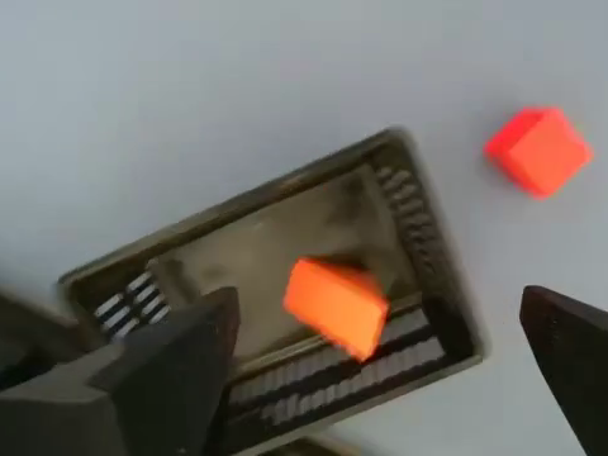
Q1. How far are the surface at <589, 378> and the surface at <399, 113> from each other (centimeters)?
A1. 15.7 centimeters.

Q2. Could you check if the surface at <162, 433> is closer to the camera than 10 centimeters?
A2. Yes.

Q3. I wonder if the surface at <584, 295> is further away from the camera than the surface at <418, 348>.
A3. Yes.

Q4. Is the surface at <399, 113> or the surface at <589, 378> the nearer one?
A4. The surface at <589, 378>.

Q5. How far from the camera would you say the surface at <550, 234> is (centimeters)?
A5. 22.1 centimeters.

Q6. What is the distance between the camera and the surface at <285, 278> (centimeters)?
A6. 22.9 centimeters.

